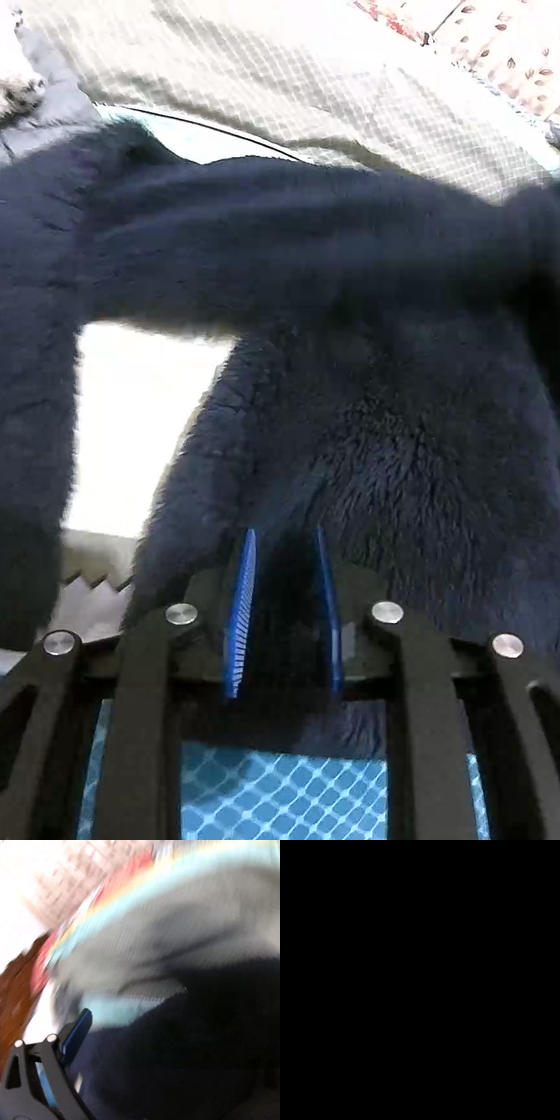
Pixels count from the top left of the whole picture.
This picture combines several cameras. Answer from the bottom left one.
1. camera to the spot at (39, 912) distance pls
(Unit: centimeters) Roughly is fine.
About 92cm.
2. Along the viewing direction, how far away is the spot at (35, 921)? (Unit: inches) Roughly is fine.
That's 39in.
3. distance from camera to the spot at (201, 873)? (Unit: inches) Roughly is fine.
6in.
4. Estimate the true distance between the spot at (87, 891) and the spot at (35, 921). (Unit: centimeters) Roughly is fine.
Estimated: 72cm.
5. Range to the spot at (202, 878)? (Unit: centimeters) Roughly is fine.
I'd say 17cm.
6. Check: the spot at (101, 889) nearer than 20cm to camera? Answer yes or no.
No.
